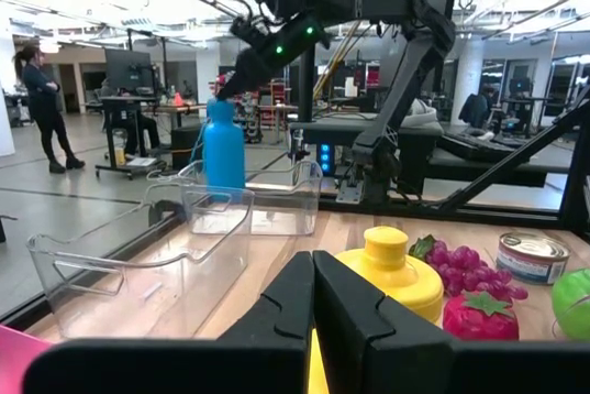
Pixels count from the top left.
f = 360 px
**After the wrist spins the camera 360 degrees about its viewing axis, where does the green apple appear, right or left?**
right

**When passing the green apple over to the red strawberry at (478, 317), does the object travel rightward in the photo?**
no

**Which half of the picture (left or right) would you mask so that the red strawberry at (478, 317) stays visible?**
left

